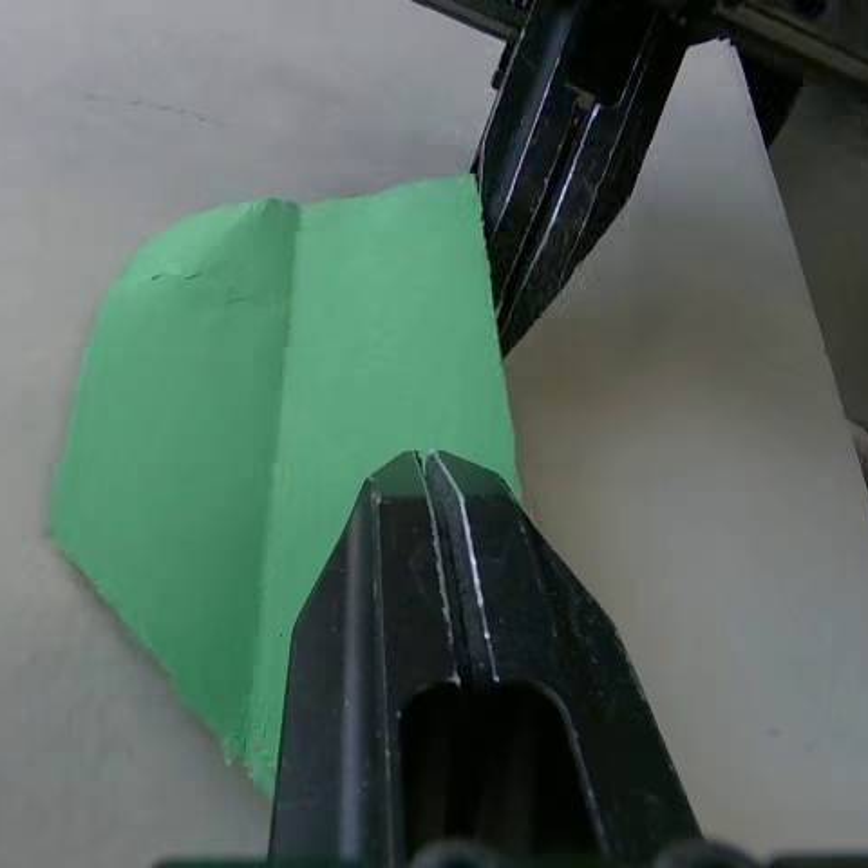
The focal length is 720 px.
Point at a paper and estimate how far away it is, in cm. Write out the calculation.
Pixel: (283, 344)
Edge pixels: (125, 619), (474, 190)
Span in the image = √((474 - 125)² + (619 - 190)²) = 553 px
Real span ≈ 9.5 cm
Distance from the camera = focal length × real span / span in the image = 720 × 9.5 / 553 = 12.4 cm
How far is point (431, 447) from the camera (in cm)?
10.9
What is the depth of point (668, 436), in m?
0.155
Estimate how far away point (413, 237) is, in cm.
13.0
